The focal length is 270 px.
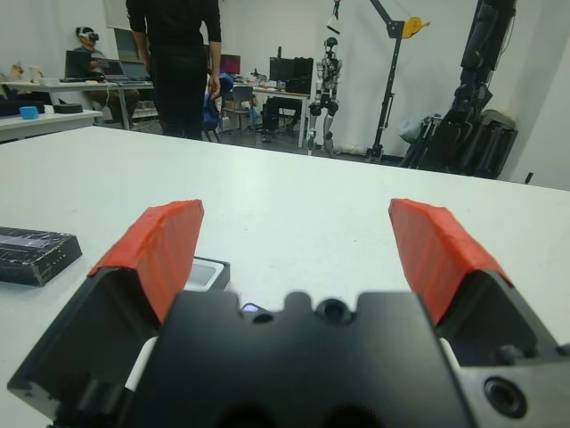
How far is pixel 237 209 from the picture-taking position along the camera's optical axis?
1.346 feet

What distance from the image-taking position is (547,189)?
60.2 cm

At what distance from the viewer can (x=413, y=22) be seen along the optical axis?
2.40m

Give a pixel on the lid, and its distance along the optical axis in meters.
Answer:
[30,252], 0.239 meters

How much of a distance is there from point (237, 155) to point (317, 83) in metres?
2.64

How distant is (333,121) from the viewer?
3347mm

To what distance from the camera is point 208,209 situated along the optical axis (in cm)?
40.0

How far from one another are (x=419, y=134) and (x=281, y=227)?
3.00 metres

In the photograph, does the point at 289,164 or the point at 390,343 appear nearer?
the point at 390,343

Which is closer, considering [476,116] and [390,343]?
[390,343]

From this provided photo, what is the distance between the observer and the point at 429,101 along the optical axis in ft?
9.68

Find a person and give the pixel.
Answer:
(175,62)

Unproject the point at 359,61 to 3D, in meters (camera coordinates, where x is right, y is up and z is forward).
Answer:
(0.734, 1.885, 2.961)

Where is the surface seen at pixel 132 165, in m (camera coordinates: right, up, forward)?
(-0.326, 0.132, 0.535)

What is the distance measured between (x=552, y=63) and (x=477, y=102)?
119.8 cm

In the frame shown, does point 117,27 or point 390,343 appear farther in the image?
point 117,27

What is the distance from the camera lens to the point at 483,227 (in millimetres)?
414

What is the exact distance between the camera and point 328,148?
10.421ft

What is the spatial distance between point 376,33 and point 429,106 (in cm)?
96.9
